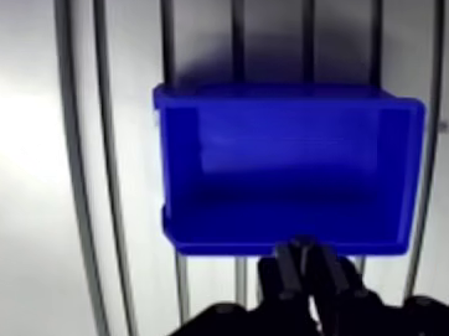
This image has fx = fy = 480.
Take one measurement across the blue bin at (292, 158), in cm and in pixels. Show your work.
Physical span ≈ 16.6 cm
Opposite edges: (164, 169), (418, 169)
Span in pixels = 418 − 164 = 254 px
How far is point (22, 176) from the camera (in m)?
0.358
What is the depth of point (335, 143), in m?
0.345
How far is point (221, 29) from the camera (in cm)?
31.9
